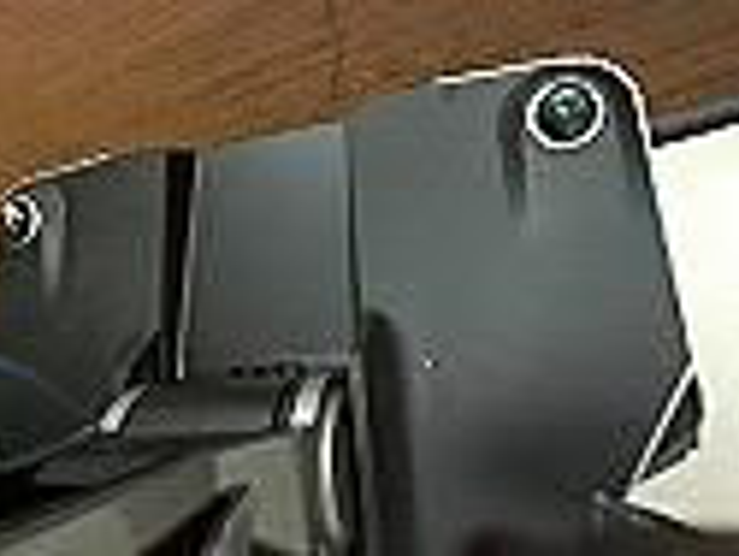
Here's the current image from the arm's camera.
Input: Distance of the spot at pixel <635, 115> from the lens? Measure in inches. Roughly is fine. Leave out the unit.
Output: 16
Input: How long would a straight line from the spot at pixel <180, 298> to the spot at pixel <505, 209> be? Measure in inches. Roughly is fine. Leave out the unit.
Output: 12
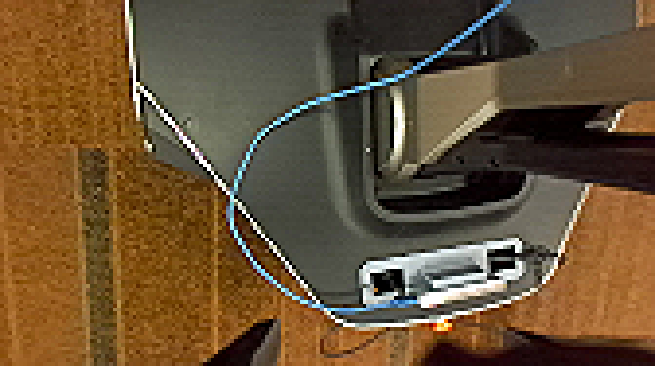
Input: Distance of the spot at pixel <189, 130> from the lens? Measure in inches. Roughly is fine. Leave out the unit.
Output: 14
Input: How long would a straight line from the spot at pixel <189, 130> to the spot at pixel <68, 204> be? Measure in inches. Roughly is fine. Leave out the unit.
Output: 17
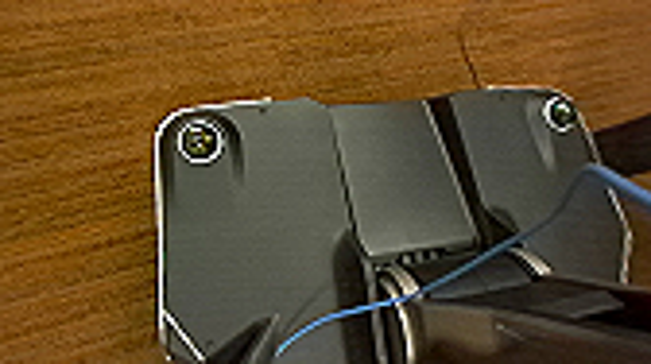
Input: Distance of the spot at pixel <575, 48> from the lens? Measure in inches. Roughly is fine. Leave out the unit.
Output: 36
Input: How long would a straight line from the spot at pixel <195, 67> to the spot at pixel <571, 214> be? Measure in inches. Roughly is fine. Leave out the unit.
Output: 27
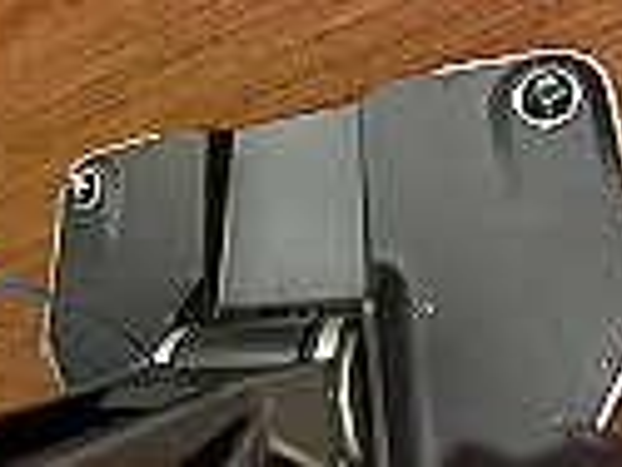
Input: Distance of the spot at pixel <301, 380> from the lens? Measure in inches. Roughly is fine. Leave out the unit.
Output: 12
Input: How long would a straight line from the spot at pixel <301, 380> to the spot at pixel <589, 250> be? Measure in inches. Roughly is fine. Leave out the unit.
Output: 10
